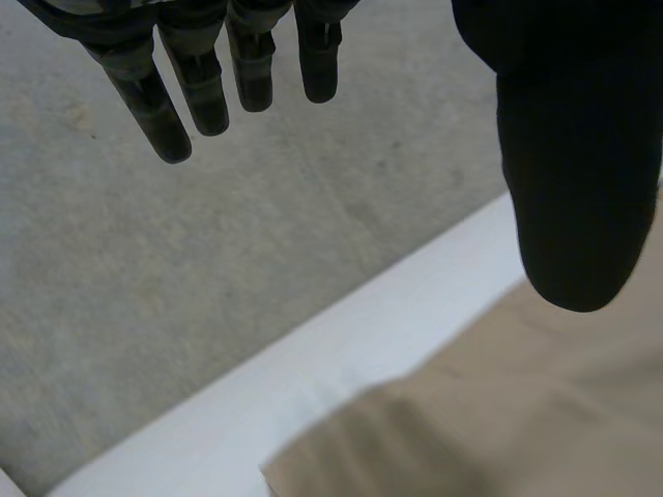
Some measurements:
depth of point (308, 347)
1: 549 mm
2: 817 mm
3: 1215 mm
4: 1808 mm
1

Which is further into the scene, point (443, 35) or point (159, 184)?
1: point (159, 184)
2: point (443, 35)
2

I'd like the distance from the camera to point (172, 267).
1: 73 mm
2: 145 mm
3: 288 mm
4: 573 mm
4

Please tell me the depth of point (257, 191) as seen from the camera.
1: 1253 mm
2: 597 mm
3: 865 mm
2

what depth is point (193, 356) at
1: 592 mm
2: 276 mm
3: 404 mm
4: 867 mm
1

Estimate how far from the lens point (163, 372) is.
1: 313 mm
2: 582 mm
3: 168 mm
2

